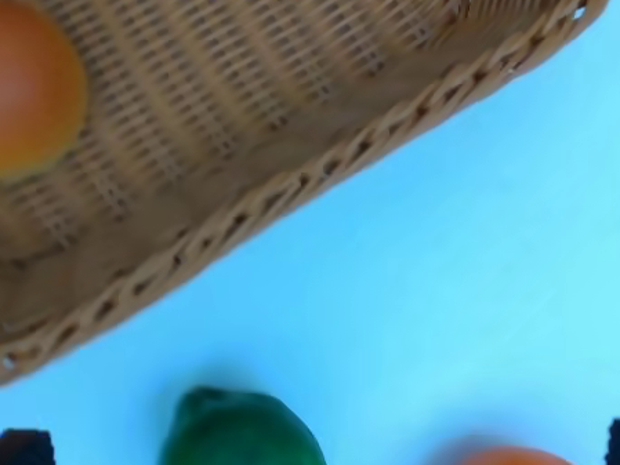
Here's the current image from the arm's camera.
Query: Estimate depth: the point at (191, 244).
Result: 266 millimetres
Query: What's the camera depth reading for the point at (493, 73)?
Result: 276 millimetres
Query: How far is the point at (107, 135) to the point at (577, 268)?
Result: 202 millimetres
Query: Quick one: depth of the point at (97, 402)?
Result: 312 millimetres
